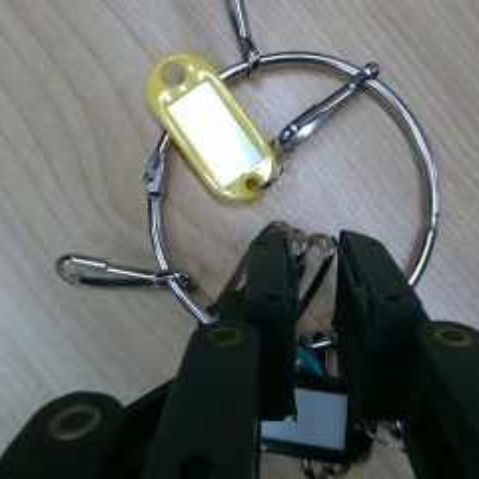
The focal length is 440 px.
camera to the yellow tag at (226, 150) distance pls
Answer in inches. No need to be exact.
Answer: about 5 in
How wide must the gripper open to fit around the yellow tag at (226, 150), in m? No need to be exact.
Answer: about 0.02 m
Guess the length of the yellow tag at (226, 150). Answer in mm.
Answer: about 50 mm
